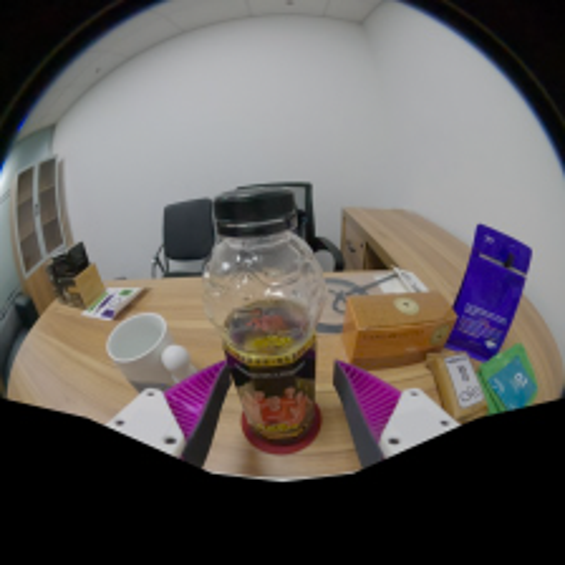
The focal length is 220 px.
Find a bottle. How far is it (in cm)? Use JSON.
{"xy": [263, 283], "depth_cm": 10.1}
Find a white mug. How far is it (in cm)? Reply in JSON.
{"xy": [142, 346], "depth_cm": 24.9}
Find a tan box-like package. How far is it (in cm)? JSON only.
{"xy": [379, 331], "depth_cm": 22.9}
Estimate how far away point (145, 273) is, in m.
1.699
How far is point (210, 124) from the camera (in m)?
1.169
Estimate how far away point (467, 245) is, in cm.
66.4
